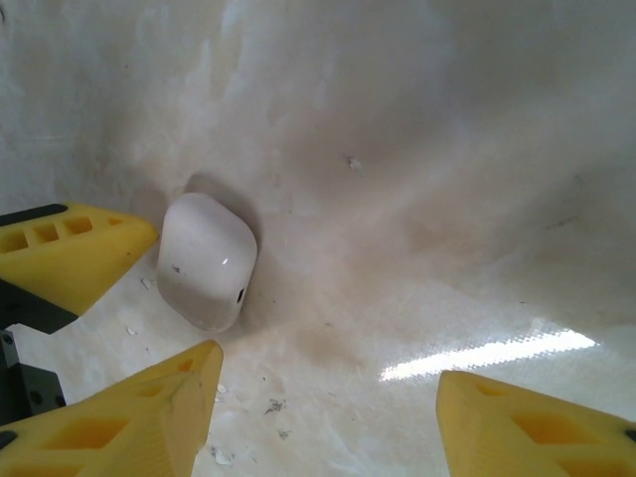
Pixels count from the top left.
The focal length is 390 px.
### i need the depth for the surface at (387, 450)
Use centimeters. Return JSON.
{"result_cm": 15.8}

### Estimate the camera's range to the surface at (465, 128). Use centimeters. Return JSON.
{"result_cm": 10.6}

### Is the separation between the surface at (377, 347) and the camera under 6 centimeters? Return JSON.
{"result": false}

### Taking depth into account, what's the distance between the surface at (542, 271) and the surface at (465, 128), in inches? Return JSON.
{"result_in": 1.7}

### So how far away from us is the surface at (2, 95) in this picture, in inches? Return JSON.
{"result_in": 10.0}

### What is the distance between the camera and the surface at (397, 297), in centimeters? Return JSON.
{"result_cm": 13.4}

